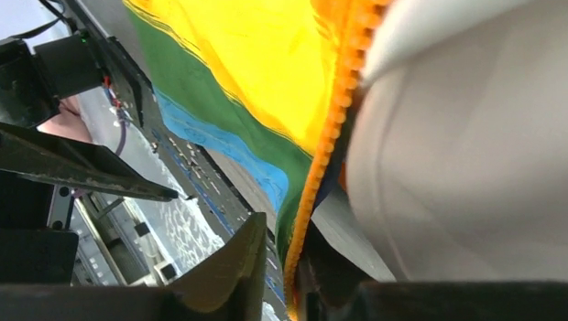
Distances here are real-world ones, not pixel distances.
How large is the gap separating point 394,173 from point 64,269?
22.0 centimetres

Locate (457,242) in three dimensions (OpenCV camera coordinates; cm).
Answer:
(3.0, 1.4, 6.8)

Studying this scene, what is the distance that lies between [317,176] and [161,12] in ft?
0.426

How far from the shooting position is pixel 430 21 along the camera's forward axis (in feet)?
0.174

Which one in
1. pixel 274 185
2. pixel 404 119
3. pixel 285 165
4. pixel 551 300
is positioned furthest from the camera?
pixel 274 185

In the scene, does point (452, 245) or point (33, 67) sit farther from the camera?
point (33, 67)

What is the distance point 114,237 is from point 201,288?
4435 mm

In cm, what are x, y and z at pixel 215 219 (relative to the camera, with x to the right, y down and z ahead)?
(-6.8, 5.8, 39.2)

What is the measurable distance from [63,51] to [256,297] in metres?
0.433

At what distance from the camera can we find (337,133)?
0.266ft

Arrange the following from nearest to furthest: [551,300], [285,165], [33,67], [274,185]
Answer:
[551,300], [285,165], [274,185], [33,67]

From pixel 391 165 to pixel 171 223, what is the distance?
0.578m

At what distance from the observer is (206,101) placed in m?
0.194

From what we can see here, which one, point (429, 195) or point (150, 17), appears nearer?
point (429, 195)

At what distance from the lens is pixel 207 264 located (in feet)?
0.306

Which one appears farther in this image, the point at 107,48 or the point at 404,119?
the point at 107,48

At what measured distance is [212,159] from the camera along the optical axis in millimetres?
345

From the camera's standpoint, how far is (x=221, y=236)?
1.323 feet

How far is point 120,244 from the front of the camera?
13.216 ft

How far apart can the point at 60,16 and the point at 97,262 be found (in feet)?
12.866

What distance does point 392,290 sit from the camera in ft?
0.110

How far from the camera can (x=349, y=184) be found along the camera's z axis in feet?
0.256

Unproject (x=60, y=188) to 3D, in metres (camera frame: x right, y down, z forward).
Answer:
(-0.129, 0.017, 0.228)
